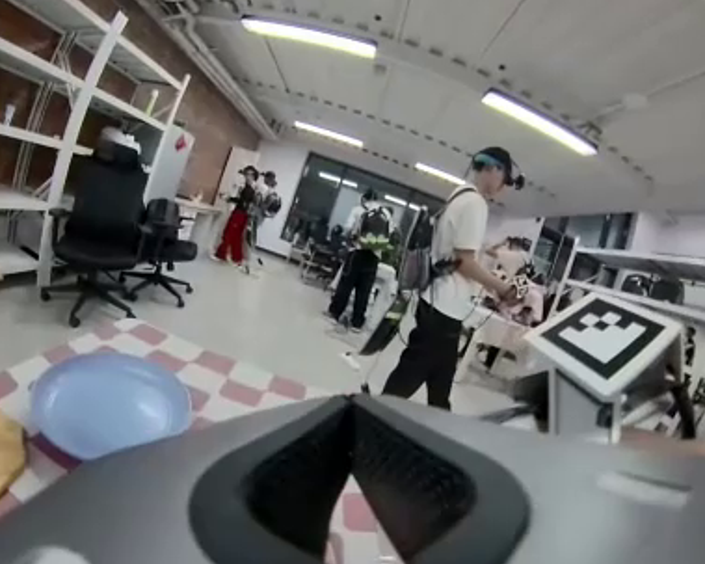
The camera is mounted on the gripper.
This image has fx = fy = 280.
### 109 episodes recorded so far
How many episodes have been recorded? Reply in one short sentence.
109 episodes have been recorded so far.

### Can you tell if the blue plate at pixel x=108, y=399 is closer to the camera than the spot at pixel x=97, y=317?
Yep

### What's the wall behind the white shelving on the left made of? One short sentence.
It looks like brick.

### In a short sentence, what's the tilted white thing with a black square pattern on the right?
It's a fiducial marker panel.

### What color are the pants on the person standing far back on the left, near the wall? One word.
Red

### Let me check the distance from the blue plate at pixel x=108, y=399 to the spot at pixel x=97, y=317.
Around 1.66 meters

